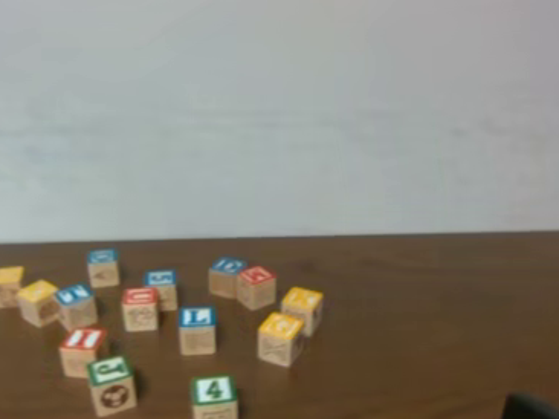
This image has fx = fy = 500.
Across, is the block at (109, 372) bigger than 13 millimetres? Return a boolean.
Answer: true
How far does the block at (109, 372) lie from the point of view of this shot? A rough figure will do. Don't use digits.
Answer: three hundred seventy-two millimetres
